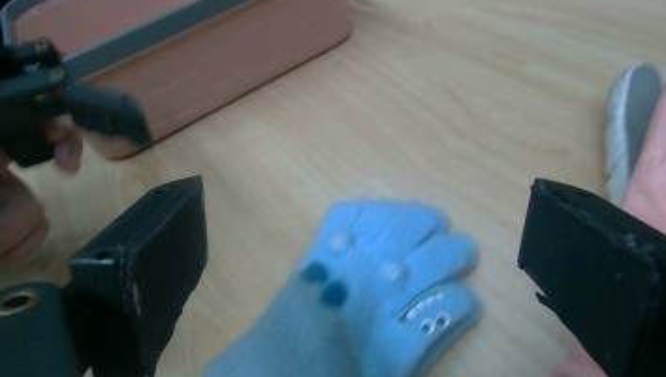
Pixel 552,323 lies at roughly 18.2 cm from the camera.
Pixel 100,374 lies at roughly 6.7 cm from the camera.
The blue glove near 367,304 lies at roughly 18.9 cm from the camera.
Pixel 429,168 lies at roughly 25.4 cm from the camera.
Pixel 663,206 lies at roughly 16.2 cm from the camera.
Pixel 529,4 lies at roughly 35.8 cm from the camera.
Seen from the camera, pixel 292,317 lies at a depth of 18.1 cm.
